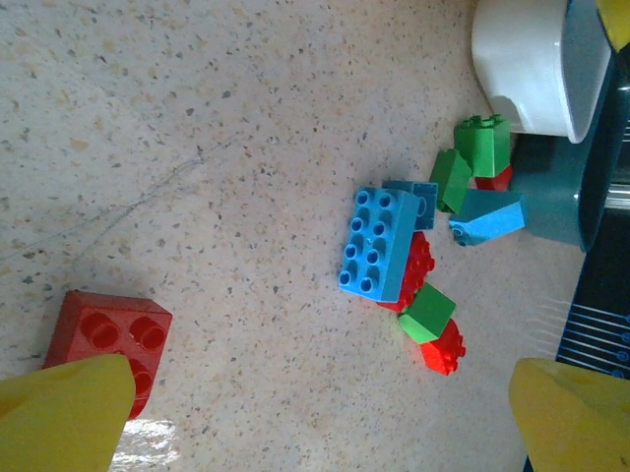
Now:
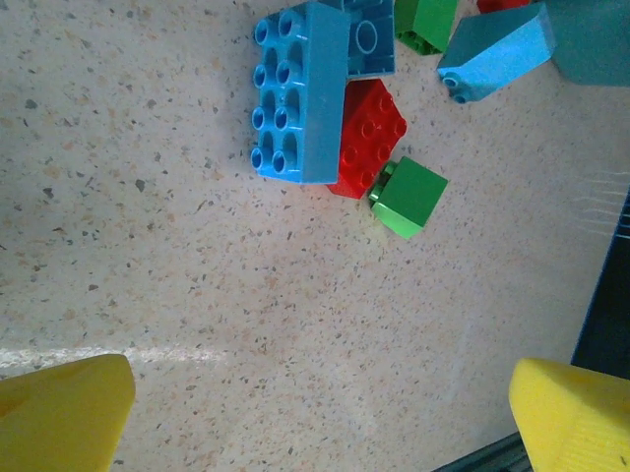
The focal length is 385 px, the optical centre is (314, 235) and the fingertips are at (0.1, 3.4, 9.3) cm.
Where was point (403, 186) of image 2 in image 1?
[423, 303]
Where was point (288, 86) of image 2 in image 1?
[379, 237]
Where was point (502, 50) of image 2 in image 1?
[495, 217]
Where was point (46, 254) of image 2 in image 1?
[217, 331]
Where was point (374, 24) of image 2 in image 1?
[425, 198]
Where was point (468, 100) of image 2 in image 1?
[467, 245]
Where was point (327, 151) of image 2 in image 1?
[395, 281]
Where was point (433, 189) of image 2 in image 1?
[445, 308]
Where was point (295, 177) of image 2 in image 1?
[375, 296]
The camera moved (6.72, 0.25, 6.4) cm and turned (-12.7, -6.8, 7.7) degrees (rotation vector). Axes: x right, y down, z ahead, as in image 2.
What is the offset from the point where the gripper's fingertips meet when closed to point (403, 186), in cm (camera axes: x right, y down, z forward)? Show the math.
Match in image 1: (423, 303)
Lens distortion: small
With the camera's turn undone = (423, 303) rotated by (12.7, 6.8, -7.7) degrees = (476, 199)
Parallax in x = 476 − 403 = 73 px
Pixels from centre = 476 − 314 = 162 px
Depth = (focal length × move right − pixels from centre × move ahead) / parallax = (385 × 6.72 − 162 × 6.4) / 73 = (2587.2 − 1036.8) / 73 = 1550.4 / 73 = 21.2 cm
Right of the camera = (x − centre x) × depth / focal length = (403 − 314) × 21.2 / 385 = 4.9 cm
Down from the camera = (y − centre y) × depth / focal length = (186 − 235) × 21.2 / 385 = -2.7 cm
From the fingertips = (right, down, depth) − fingertips = (4.9, -2.7, 21.2) − (0.1, 3.4, 9.3) = (4.8, -6.1, 11.9) cm
Between the fingers? no
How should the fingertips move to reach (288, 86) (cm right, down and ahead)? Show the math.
Match in image 1: (379, 237)
Lens distortion: small
With the camera's turn undone = (379, 237) rotated by (12.7, 6.8, -7.7) degrees = (423, 137)
Parallax in x = 423 − 288 = 135 px
Pixels from centre = 423 − 314 = 109 px
Depth = (focal length × move right − pixels from centre × move ahead) / parallax = (385 × 6.72 − 109 × 6.4) / 135 = (2587.2 − 697.6) / 135 = 1889.6 / 135 = 14.0 cm
Right of the camera = (x − centre x) × depth / focal length = (288 − 314) × 14.0 / 385 = -0.9 cm
Down from the camera = (y − centre y) × depth / focal length = (86 − 235) × 14.0 / 385 = -5.4 cm
From the fingertips = (right, down, depth) − fingertips = (-0.9, -5.4, 14.0) − (0.1, 3.4, 9.3) = (-1.0, -8.8, 4.7) cm
Between the fingers? no
